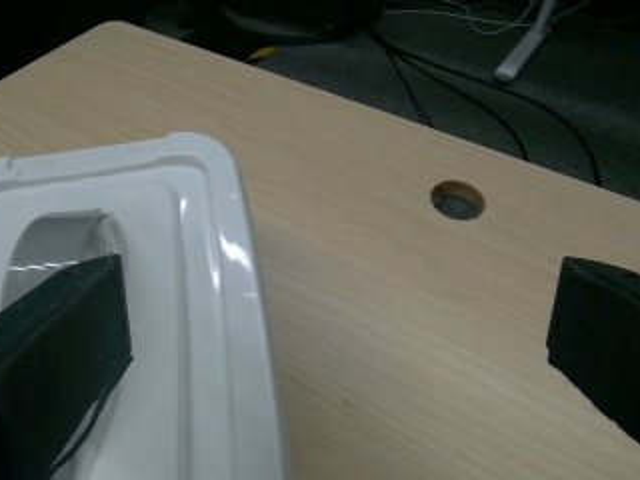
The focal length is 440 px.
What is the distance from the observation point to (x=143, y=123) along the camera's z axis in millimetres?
467

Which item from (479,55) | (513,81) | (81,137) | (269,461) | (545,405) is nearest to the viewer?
(269,461)

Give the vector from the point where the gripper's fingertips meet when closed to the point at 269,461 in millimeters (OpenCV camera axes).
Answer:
(-21, 73, 42)

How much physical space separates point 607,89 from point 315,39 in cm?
109.4

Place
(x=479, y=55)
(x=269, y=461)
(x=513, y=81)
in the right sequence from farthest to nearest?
(x=479, y=55), (x=513, y=81), (x=269, y=461)

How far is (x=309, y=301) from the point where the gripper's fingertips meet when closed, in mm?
232

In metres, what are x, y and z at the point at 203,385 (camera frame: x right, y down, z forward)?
(-0.048, 0.060, 0.176)

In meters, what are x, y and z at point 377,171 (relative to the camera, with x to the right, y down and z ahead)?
(0.055, -0.068, 0.430)

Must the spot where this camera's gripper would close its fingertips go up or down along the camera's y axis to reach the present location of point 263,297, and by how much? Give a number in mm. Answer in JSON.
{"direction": "down", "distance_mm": 19}

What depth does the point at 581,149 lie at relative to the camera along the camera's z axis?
4.614ft

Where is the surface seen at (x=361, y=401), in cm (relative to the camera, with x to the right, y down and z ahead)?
(2.7, 10.9, 29.6)

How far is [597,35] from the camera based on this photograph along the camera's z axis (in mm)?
1825

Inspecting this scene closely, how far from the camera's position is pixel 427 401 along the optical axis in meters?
0.30

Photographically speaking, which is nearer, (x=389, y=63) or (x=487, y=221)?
(x=487, y=221)

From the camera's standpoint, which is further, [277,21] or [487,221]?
[277,21]

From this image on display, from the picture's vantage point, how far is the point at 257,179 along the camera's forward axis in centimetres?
41.9

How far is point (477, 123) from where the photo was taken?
1475 millimetres

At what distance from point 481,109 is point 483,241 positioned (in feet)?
4.25

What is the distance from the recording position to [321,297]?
343mm

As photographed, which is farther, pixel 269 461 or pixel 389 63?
pixel 389 63

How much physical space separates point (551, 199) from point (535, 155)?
1099 mm

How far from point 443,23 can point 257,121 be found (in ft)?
5.66

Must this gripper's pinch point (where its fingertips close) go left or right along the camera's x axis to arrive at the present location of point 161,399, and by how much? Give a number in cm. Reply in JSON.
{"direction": "left", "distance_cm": 6.7}

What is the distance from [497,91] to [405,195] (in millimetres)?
1391

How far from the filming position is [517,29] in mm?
1857

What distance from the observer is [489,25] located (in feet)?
6.15

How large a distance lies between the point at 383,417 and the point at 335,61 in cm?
162.1
